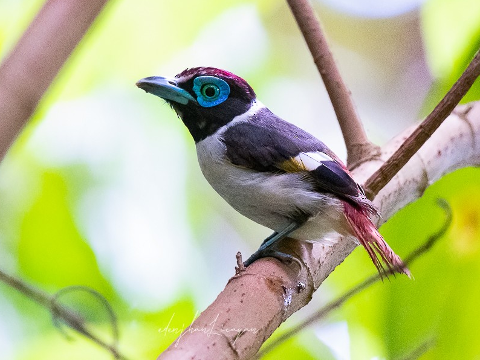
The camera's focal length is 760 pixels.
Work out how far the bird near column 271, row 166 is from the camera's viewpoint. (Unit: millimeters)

~304 mm

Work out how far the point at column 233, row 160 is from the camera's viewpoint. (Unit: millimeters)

~307 mm

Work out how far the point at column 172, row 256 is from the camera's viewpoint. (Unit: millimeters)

~418 mm

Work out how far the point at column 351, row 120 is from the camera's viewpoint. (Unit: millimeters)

~368 mm

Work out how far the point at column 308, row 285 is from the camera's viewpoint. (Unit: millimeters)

~300 mm

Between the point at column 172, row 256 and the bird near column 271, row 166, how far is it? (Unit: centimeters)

~13.2 cm

